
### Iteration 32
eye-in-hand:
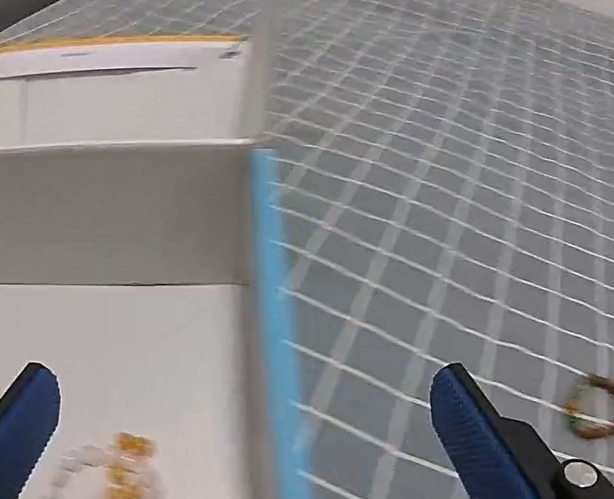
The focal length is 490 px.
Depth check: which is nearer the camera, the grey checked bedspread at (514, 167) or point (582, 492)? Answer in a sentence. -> Point (582, 492) is nearer.
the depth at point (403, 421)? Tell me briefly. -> Maybe 11.0 inches.
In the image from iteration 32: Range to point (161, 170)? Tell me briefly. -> Depth: 9.4 inches.

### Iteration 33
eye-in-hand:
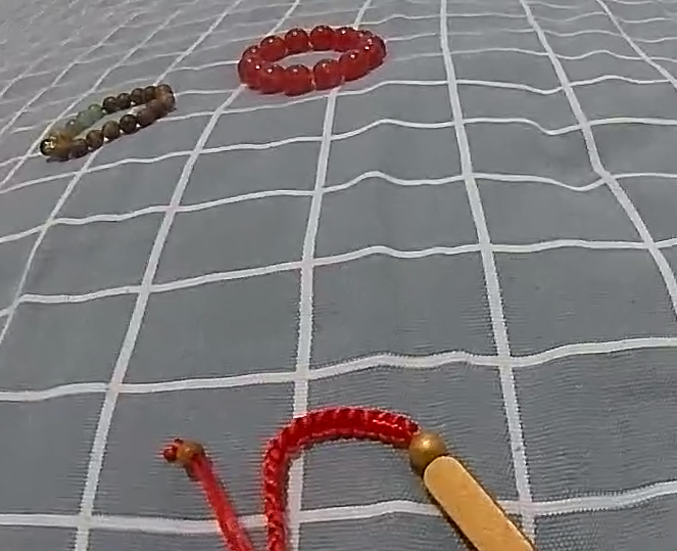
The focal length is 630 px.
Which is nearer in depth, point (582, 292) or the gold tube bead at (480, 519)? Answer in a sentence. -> The gold tube bead at (480, 519) is closer.
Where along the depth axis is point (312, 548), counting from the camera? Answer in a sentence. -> I'd estimate 4.5 inches.
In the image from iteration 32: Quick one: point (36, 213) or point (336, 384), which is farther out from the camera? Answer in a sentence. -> The more distant is point (336, 384).
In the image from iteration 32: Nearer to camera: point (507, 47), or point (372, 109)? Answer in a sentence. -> Point (372, 109) is closer to the camera.
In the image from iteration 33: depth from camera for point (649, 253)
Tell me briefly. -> 6.5 inches or so.
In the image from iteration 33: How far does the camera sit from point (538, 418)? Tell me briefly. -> Close to 5.2 inches.
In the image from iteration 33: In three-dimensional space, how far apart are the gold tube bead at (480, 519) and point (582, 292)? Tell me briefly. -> Roughly 2.8 inches.
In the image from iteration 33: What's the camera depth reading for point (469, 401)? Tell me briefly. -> Depth: 5.4 inches.
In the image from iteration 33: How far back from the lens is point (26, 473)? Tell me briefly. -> Depth: 5.4 inches.
